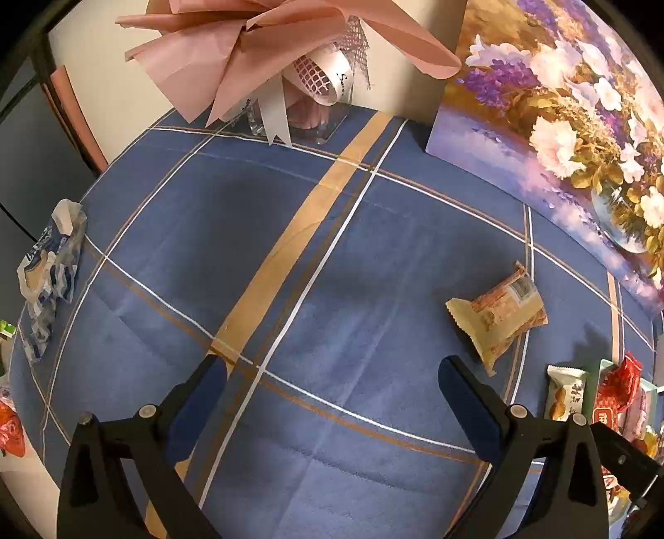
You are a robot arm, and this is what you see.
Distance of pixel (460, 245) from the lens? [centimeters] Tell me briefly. The distance from the camera to pixel (460, 245) is 22 centimeters.
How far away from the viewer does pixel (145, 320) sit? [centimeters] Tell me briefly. Along the camera's viewing axis, pixel (145, 320) is 18 centimeters out.
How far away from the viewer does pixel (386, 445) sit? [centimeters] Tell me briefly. Seen from the camera, pixel (386, 445) lies at a depth of 15 centimeters.
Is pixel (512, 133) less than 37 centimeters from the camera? Yes
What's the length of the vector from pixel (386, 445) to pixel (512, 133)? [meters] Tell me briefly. Pixel (386, 445) and pixel (512, 133) sit about 0.34 meters from each other.
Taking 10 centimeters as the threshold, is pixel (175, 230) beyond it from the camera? Yes
